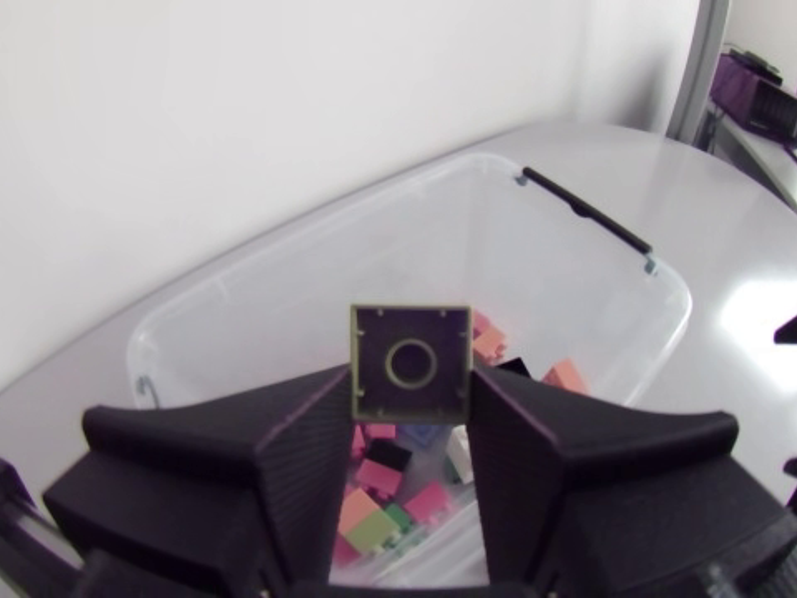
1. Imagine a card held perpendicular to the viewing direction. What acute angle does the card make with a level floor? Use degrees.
39°
